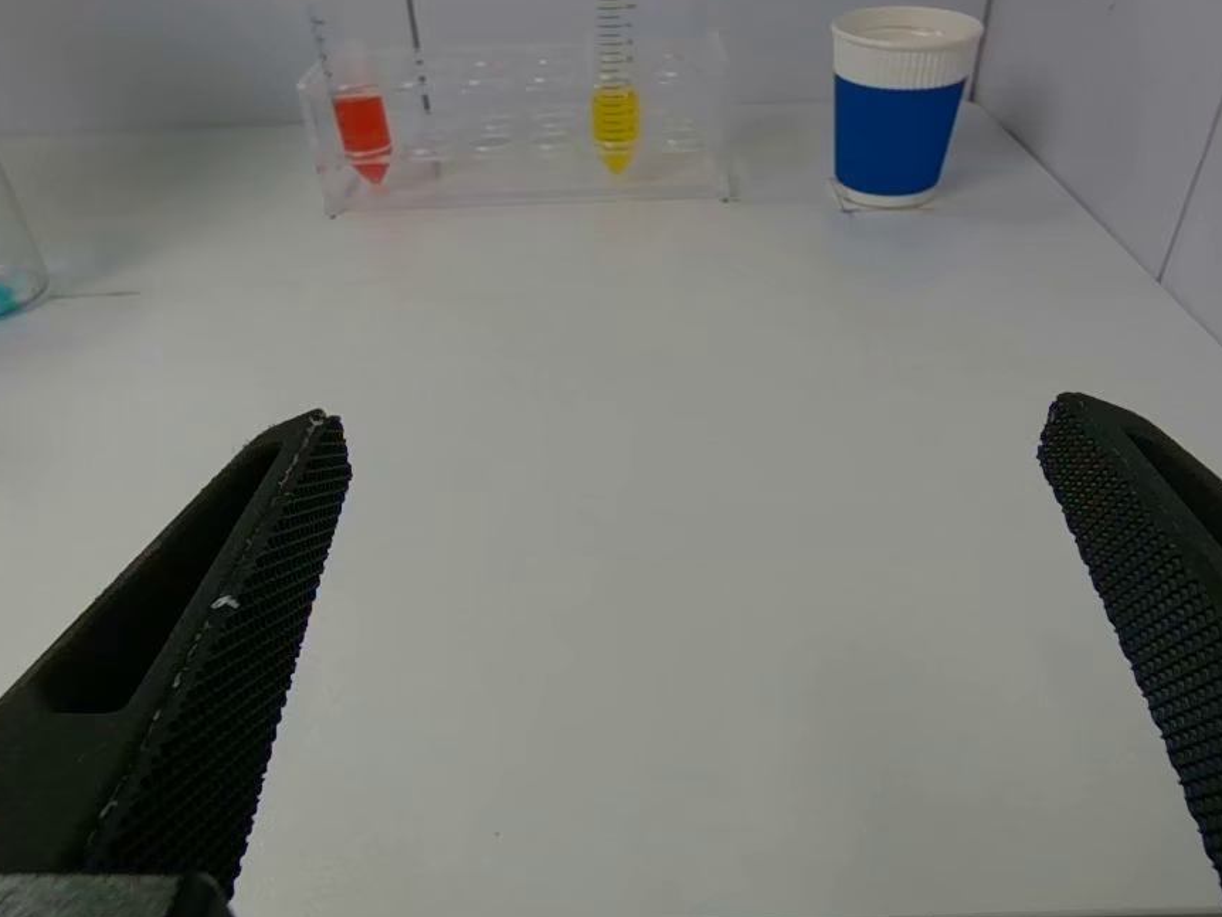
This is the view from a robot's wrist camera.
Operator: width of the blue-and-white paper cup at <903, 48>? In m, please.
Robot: around 0.062 m
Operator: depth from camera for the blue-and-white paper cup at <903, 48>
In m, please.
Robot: around 0.454 m
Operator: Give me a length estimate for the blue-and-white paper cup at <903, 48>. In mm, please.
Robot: around 107 mm
